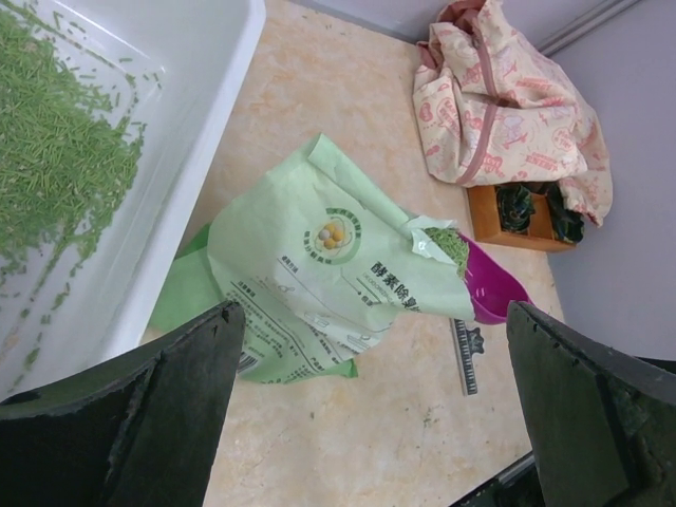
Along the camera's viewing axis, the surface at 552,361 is 10.6cm out.
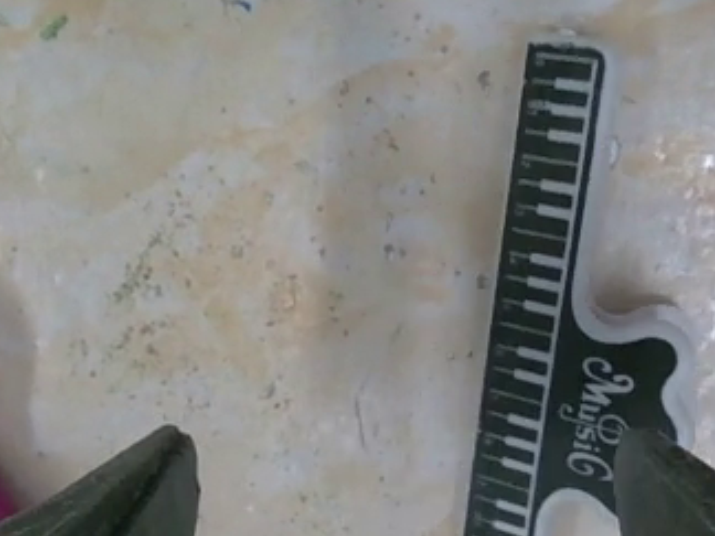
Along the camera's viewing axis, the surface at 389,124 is 20.5cm out.
